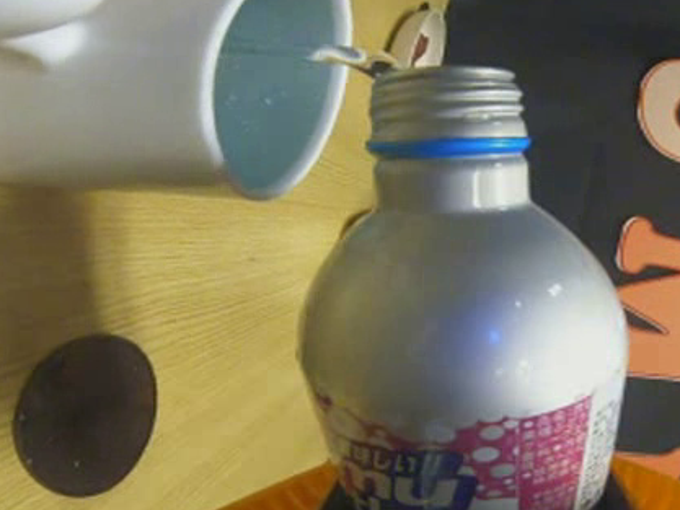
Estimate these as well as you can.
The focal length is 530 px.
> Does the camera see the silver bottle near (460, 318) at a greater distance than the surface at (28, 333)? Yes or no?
no
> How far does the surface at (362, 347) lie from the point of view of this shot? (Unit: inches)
3.5 in
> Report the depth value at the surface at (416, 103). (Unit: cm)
8.7 cm
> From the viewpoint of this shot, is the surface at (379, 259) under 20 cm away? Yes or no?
yes
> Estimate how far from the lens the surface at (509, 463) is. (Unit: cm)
8.5 cm
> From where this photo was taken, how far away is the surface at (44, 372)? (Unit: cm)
18.9 cm
